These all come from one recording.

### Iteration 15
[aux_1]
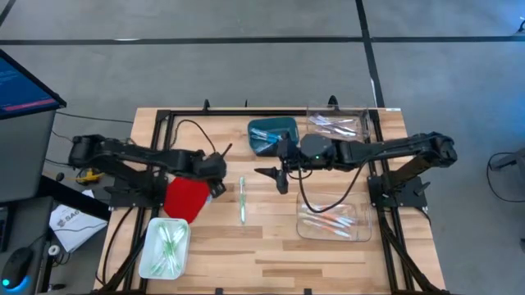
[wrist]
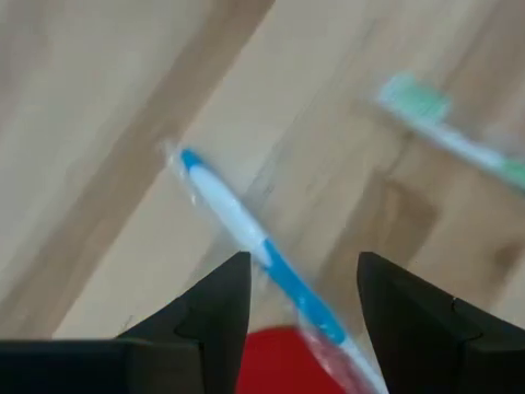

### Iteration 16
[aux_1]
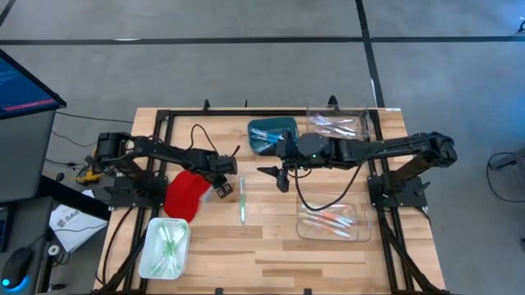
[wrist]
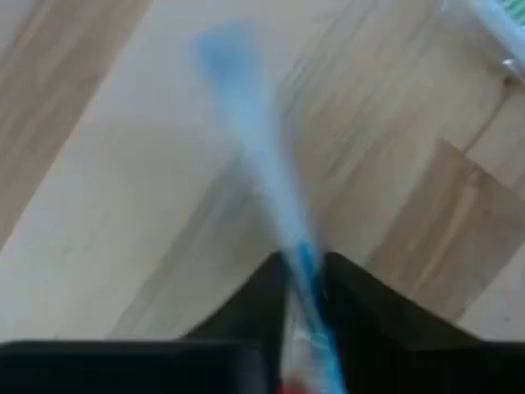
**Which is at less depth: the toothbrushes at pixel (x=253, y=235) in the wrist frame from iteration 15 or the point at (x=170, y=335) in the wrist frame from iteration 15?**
Out of the toothbrushes at pixel (x=253, y=235) in the wrist frame from iteration 15 and the point at (x=170, y=335) in the wrist frame from iteration 15, closest to the camera is the point at (x=170, y=335) in the wrist frame from iteration 15.

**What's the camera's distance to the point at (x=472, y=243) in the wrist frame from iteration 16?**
The point at (x=472, y=243) in the wrist frame from iteration 16 has a depth from the camera of 3.8 inches.

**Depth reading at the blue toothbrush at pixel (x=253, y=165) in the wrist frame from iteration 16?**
The camera is separated from the blue toothbrush at pixel (x=253, y=165) in the wrist frame from iteration 16 by 3.7 inches.

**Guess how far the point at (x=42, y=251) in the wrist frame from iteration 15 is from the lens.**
In camera coordinates, the point at (x=42, y=251) in the wrist frame from iteration 15 has a depth of 7.6 inches.

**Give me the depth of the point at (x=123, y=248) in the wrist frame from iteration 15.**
The range from the camera to the point at (x=123, y=248) in the wrist frame from iteration 15 is 7.4 inches.

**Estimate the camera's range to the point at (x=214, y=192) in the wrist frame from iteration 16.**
From where the picture was taken, the point at (x=214, y=192) in the wrist frame from iteration 16 is about 3.8 inches away.

